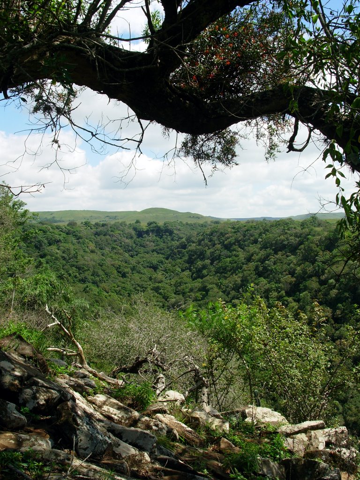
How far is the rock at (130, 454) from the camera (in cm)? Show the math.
Edges: (110, 448), (150, 469)
Physical size ≈ 29.8 cm
Size in pixels = sqrt((150 - 110)^2 + (469 - 448)^2) = 45 px
Focal length ≈ 360 px
Distance = focal length * physical size / size in pixels = 360 * 29.8 / 45 = 238.4 cm
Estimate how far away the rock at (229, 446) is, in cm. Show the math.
Edges: (220, 438), (239, 452)
Physical size ≈ 20.9 cm
Size in pixels = sqrt((239 - 220)^2 + (452 - 438)^2) = 24 px
Distance = focal length * physical size / size in pixels = 360 * 20.9 / 24 = 313.5 cm
